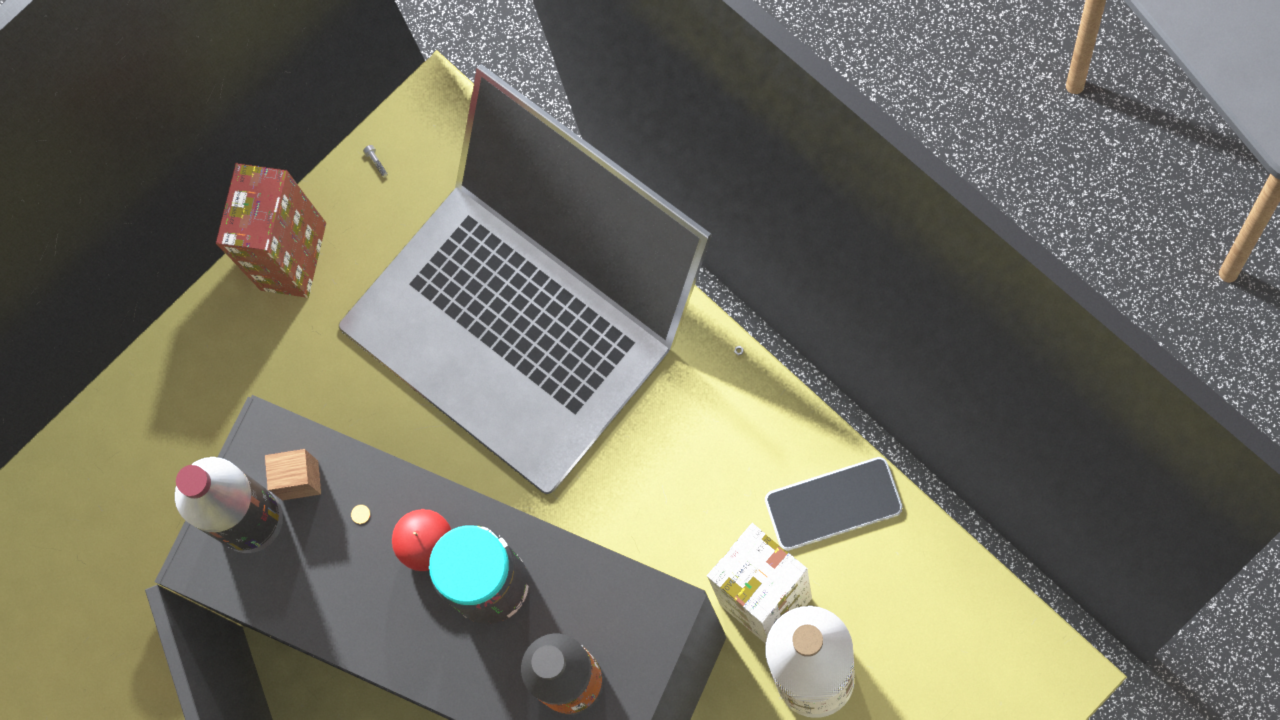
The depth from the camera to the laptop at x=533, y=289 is 2.41 m.
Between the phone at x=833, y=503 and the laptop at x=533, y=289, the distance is 0.44 m.
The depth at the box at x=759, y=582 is 2.11 m.
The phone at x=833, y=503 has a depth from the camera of 2.31 m.
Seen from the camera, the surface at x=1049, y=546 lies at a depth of 2.80 m.
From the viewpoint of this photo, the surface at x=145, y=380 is 2.45 m away.
